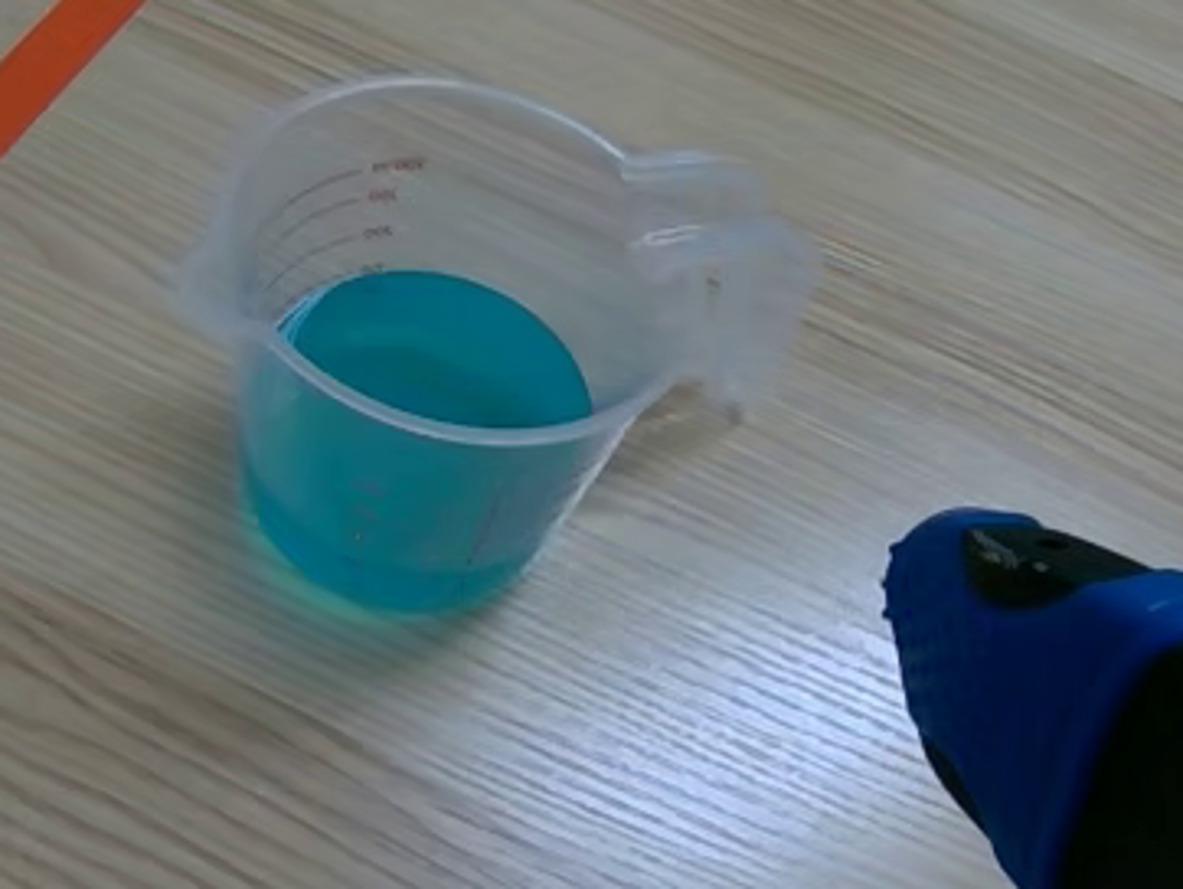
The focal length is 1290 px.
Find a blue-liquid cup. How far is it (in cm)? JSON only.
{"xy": [455, 285], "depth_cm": 29.6}
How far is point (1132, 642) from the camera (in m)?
0.084
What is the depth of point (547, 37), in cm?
39.3
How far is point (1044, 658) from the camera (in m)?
0.093
